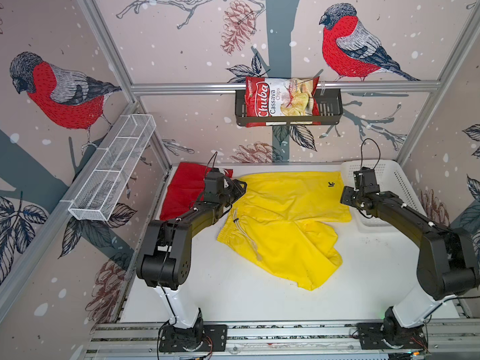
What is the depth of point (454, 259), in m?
0.51
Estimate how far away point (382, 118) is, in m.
1.12
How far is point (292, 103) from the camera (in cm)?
91.3
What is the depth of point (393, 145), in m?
1.23
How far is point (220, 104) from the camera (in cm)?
104.1
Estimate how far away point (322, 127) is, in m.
1.16
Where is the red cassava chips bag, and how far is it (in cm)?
(265, 97), 90.7 cm
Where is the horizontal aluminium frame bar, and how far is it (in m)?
(326, 87), 0.935 m
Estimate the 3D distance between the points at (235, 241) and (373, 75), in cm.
84.8
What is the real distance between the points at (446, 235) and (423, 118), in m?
0.75
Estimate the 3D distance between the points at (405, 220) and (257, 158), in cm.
82.7
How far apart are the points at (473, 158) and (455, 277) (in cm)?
52.6
